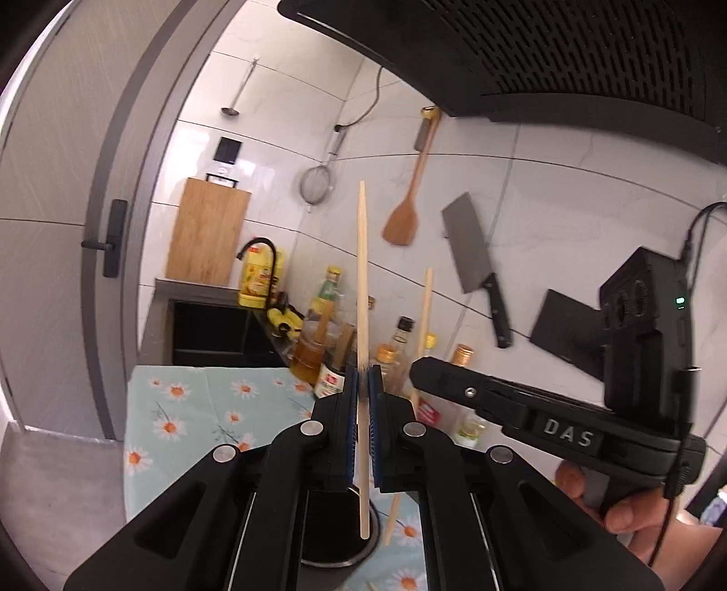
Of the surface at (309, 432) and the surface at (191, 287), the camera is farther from the surface at (191, 287).
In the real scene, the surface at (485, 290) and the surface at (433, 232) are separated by 0.17 m, point to point.
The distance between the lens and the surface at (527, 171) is 0.40 m.
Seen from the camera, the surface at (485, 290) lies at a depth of 0.46 m.
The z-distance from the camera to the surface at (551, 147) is 0.36 m.
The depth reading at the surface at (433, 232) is 0.56 m.
